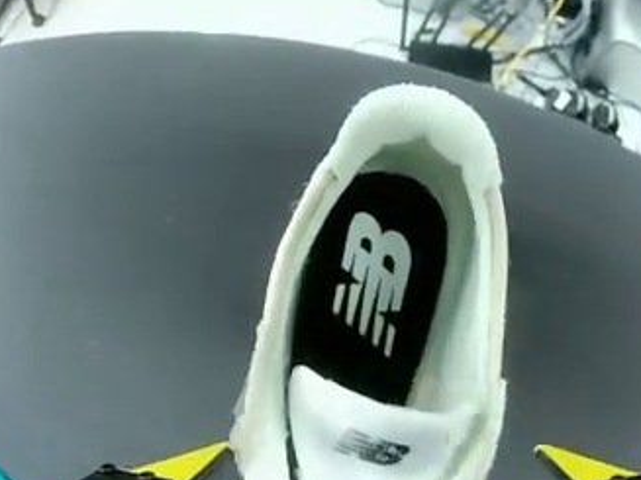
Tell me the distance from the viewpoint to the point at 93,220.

10.0in.

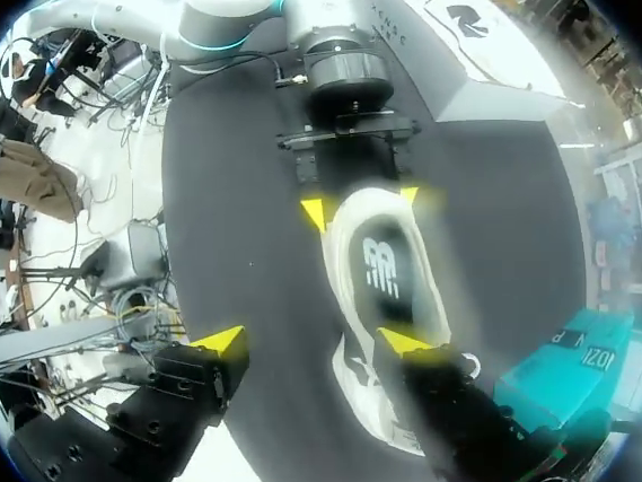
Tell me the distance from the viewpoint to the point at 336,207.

10.4in.

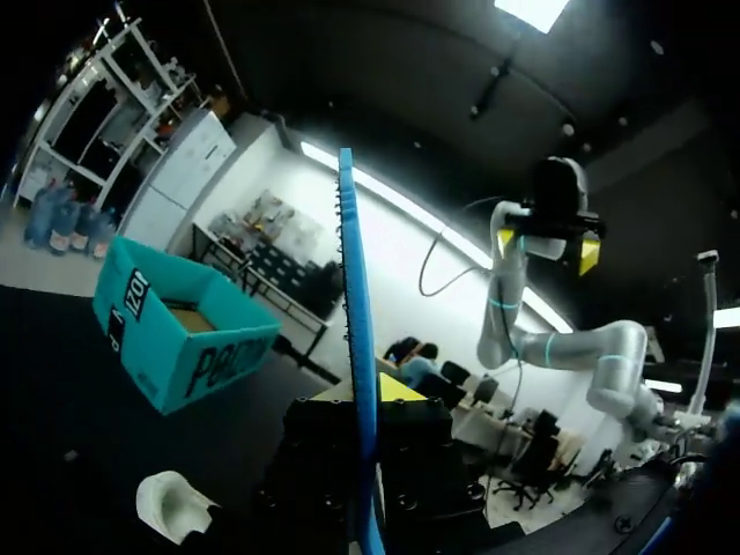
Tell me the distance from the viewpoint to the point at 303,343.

120.0in.

